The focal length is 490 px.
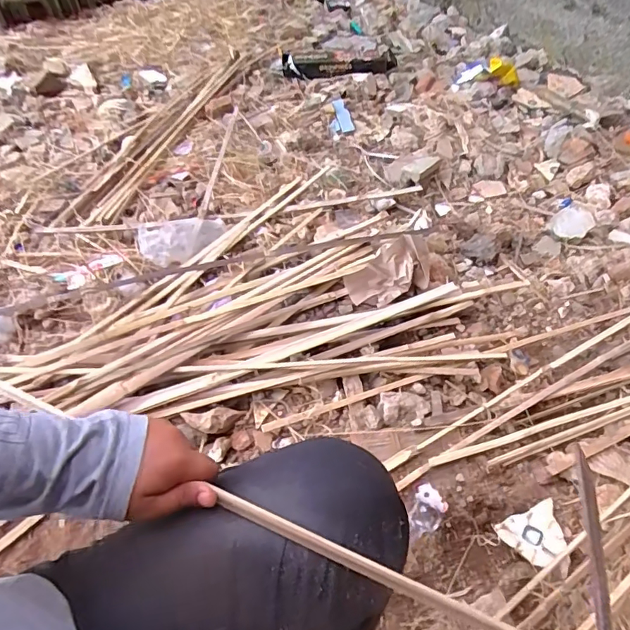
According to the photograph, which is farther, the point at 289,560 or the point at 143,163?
the point at 143,163

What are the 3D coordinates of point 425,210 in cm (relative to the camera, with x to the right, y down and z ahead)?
(27.9, -26.3, 123.9)

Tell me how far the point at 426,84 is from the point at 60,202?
1.203 m

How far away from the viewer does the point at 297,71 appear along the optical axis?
5.711ft

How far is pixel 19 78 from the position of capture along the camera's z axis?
5.553ft

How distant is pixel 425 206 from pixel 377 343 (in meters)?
0.485

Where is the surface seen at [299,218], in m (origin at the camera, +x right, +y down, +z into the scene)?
(-0.034, -0.226, 1.172)

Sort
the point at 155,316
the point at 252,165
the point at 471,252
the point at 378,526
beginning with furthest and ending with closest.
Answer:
the point at 252,165 → the point at 471,252 → the point at 155,316 → the point at 378,526

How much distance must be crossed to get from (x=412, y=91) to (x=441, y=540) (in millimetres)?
1401

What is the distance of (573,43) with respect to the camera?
67.50 inches

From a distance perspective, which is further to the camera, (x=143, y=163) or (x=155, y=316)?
(x=143, y=163)

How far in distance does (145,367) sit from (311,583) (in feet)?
1.845

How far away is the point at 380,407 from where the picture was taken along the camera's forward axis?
0.871 metres

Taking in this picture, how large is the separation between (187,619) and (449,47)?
2.046 metres

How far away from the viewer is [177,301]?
0.967 meters

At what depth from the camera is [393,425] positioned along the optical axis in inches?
33.79

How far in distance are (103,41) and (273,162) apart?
108.3 cm

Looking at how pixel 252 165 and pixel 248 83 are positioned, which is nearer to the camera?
pixel 252 165

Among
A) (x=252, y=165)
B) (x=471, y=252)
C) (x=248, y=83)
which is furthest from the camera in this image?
(x=248, y=83)

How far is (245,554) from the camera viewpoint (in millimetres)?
408

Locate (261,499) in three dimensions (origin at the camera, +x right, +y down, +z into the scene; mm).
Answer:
(-48, 165, 436)

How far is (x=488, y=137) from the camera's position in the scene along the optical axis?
4.813 ft

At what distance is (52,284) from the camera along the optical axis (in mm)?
1019
